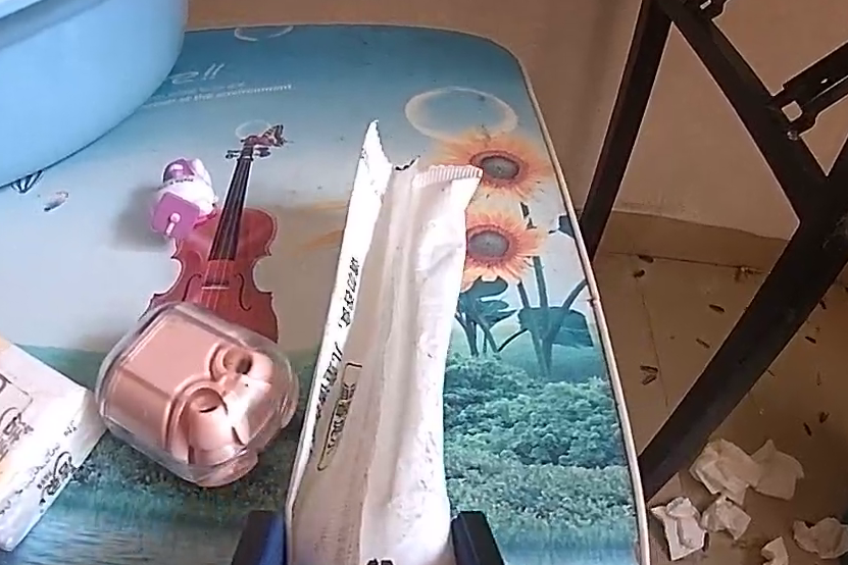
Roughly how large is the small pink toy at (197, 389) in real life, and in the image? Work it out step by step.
Actual size: about 3.8 cm
Edge pixels: (152, 457), (239, 326)
Size in the image = sqrt((239 - 152)^2 + (457 - 326)^2) = 157 px
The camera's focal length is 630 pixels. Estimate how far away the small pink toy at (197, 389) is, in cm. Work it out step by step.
Distance from the camera = focal length * actual size / size in the image = 630 * 3.8 / 157 = 15.2 cm
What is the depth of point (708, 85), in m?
0.701
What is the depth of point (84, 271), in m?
0.204
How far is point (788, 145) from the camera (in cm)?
32.9
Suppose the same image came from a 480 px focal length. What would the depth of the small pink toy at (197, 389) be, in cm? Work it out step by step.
Distance from the camera = focal length * actual size / size in the image = 480 * 3.8 / 157 = 11.6 cm
